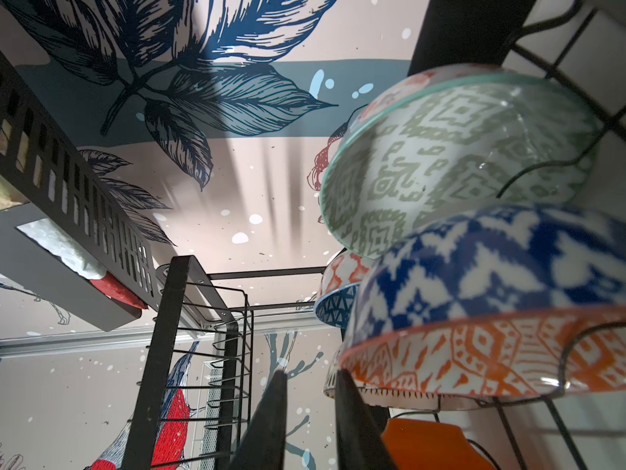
How far back from the lens is point (297, 155)?

about 359 millimetres

Say which is more distant from the camera: point (546, 407) or point (228, 69).

point (228, 69)

Identify whichever of point (295, 132) and point (275, 397) lies farther from the camera.

point (295, 132)

I want the one farther from the camera, point (489, 229) or point (49, 295).

point (49, 295)

Using depth, how far is point (297, 155) from point (228, 69)?

about 125 millimetres

